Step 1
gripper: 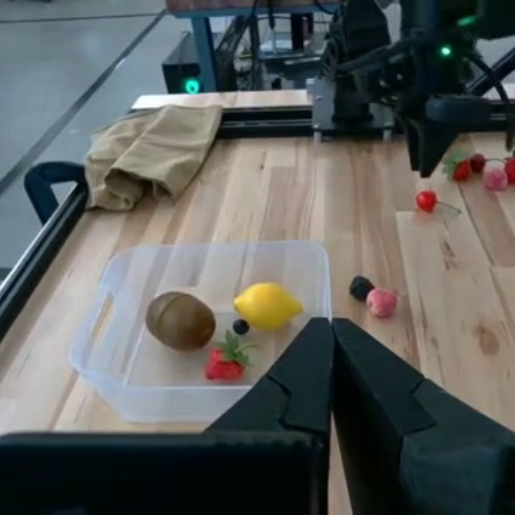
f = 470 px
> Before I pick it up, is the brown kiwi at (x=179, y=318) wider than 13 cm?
No.
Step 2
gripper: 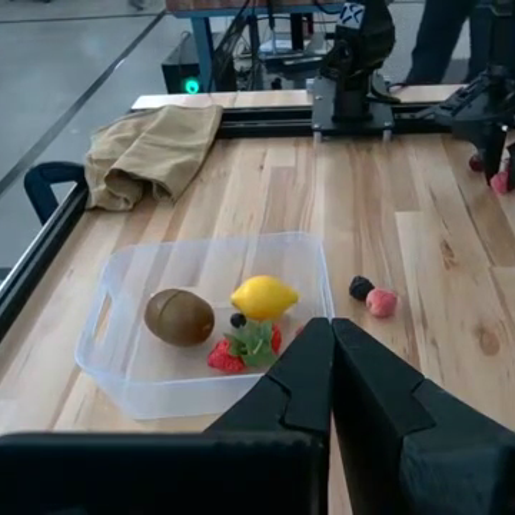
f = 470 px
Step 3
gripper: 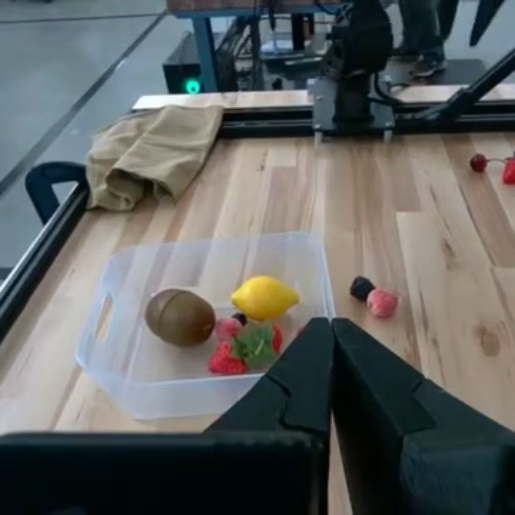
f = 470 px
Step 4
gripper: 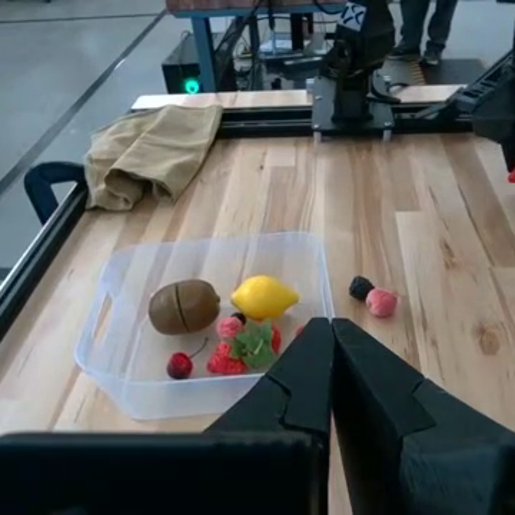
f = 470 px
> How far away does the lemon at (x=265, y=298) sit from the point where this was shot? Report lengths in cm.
43 cm.
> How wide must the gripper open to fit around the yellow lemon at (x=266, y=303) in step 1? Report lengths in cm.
5 cm.
